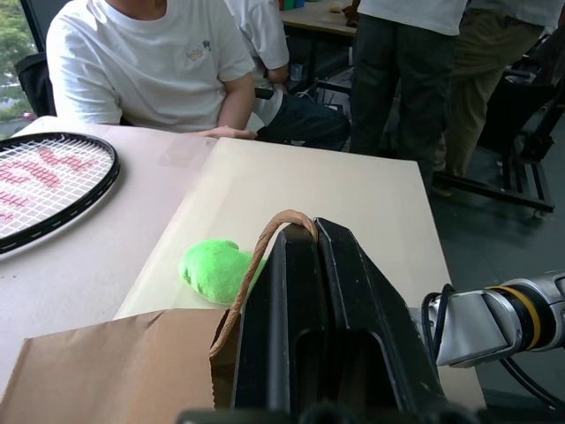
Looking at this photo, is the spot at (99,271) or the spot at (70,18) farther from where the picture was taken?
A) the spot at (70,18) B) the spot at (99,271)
A) the spot at (70,18)

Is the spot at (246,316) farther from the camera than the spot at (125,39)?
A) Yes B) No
B) No

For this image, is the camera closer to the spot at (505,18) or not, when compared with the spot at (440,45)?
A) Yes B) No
B) No

